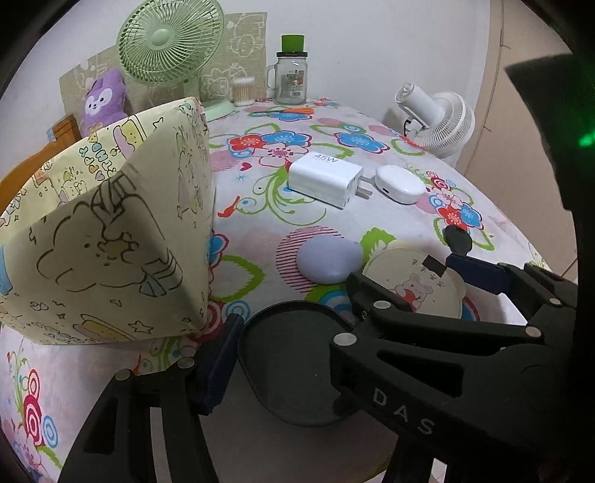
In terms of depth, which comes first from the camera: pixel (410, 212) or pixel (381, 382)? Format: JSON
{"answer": "pixel (381, 382)"}
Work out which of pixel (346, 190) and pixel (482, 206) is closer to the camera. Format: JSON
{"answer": "pixel (346, 190)"}
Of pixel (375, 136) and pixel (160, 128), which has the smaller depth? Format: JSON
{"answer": "pixel (160, 128)"}
